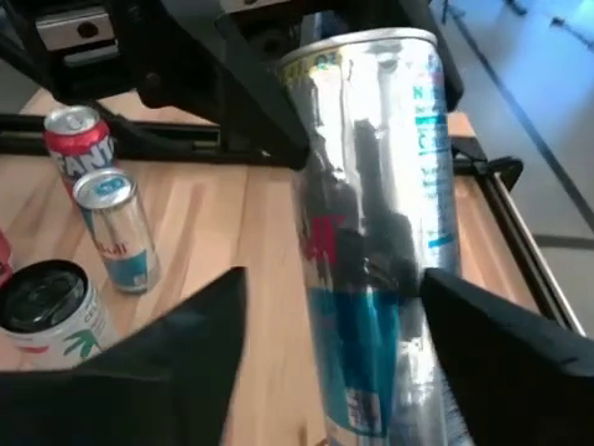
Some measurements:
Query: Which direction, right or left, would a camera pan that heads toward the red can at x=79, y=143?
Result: left
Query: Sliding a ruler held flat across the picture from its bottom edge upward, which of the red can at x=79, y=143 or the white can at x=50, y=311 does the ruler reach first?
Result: the white can
